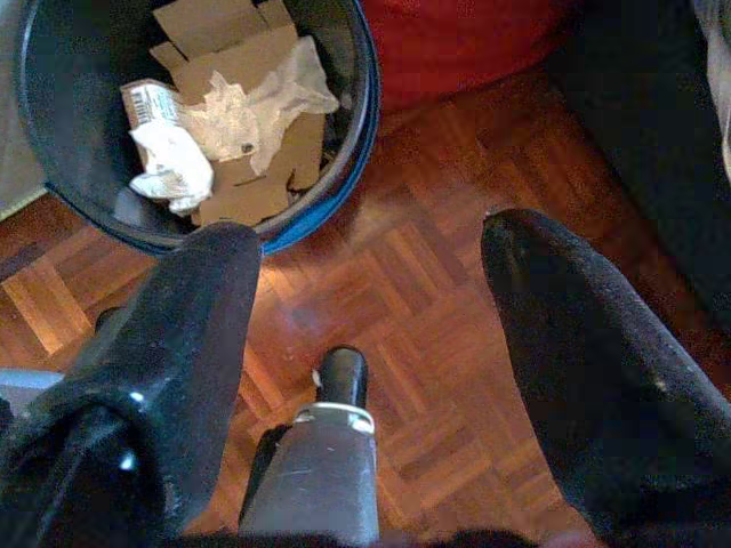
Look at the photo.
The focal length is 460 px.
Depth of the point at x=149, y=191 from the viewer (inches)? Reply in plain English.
The z-distance from the camera to the point at x=149, y=191 is 19.0 in.
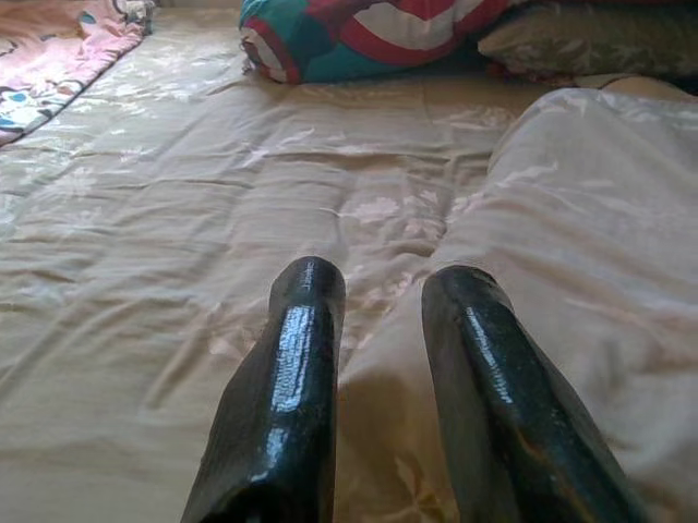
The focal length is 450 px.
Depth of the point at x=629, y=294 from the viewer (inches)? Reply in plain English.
The z-distance from the camera to the point at x=629, y=294 is 11.4 in.
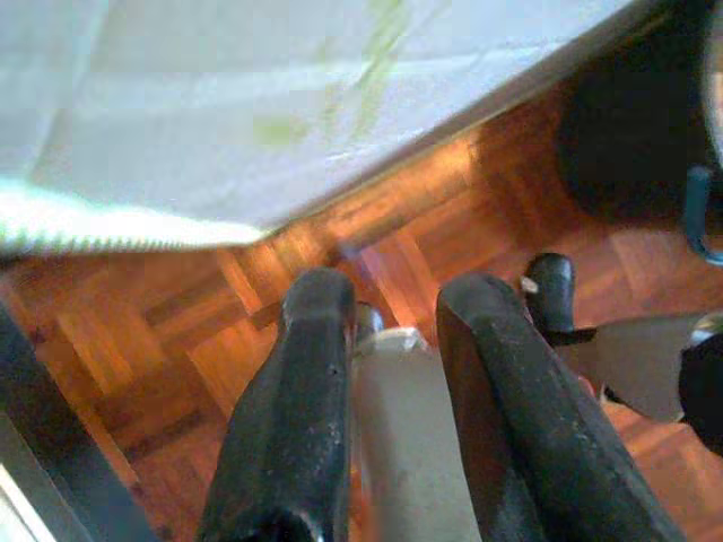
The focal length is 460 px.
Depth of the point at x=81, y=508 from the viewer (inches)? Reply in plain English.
The z-distance from the camera to the point at x=81, y=508 is 24.1 in.
